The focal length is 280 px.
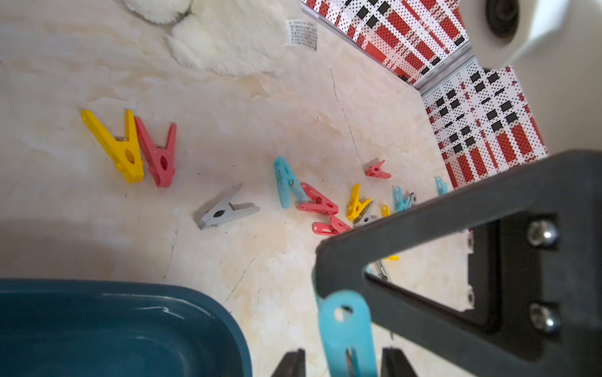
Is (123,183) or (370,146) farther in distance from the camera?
(370,146)

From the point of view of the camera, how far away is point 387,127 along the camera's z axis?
20.99 inches

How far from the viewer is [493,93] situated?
2.086 ft

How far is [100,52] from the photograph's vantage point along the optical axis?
0.259 meters

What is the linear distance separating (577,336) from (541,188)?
0.035m

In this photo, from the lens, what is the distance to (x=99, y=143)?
229mm

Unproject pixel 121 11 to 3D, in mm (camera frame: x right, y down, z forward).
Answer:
(-158, -148, 286)

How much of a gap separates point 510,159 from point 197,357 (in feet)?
2.342

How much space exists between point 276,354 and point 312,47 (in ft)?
0.918

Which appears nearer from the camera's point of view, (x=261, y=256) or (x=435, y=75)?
(x=261, y=256)

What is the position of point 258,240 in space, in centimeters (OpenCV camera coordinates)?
(-3.8, 4.7, 27.0)

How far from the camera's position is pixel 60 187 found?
205 mm

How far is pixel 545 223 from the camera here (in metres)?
0.062

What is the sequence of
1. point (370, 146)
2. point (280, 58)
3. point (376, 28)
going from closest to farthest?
point (280, 58)
point (370, 146)
point (376, 28)

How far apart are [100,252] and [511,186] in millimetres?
233

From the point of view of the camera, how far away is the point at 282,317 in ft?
0.828

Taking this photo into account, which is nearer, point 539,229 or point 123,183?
point 539,229

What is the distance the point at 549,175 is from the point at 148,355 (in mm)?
226

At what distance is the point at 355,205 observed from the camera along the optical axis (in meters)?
0.363

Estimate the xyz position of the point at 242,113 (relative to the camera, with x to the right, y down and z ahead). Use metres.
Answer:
(-0.061, -0.076, 0.323)

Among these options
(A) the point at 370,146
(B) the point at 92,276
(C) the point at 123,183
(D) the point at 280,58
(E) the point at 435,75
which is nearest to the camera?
(B) the point at 92,276

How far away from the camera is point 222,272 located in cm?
23.9

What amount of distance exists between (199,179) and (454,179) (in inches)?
26.18
